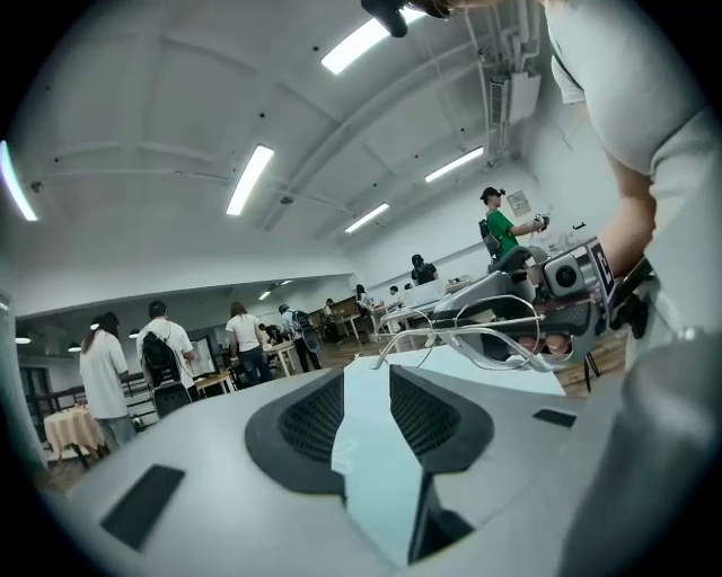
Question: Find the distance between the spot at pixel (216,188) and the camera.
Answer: Roughly 212 cm from the viewpoint.

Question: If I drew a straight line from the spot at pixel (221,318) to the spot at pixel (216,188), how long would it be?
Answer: My estimate is 479 cm.

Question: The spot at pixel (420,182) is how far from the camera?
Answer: The spot at pixel (420,182) sits about 396 cm away.

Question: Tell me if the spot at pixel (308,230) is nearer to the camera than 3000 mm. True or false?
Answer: False.

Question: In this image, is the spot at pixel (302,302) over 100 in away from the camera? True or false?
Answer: True.

